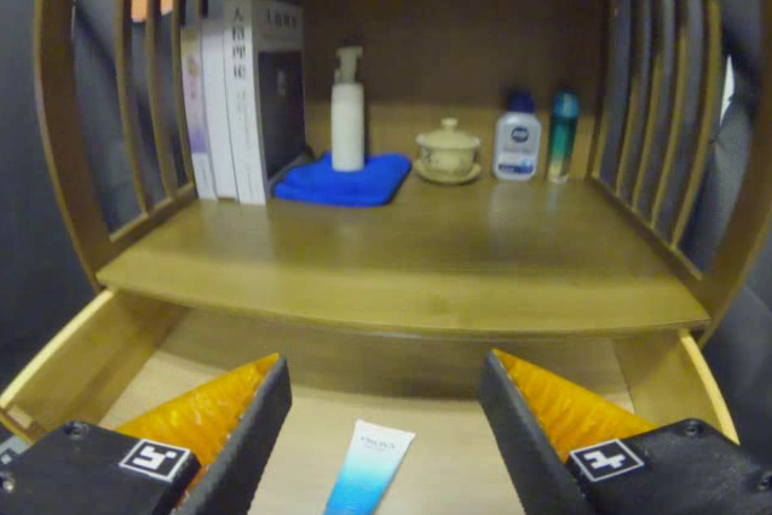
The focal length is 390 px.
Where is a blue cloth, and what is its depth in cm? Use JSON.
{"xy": [363, 188], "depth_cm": 44.5}
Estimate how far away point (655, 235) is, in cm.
32.5
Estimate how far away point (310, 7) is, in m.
0.469
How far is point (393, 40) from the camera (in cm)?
48.0
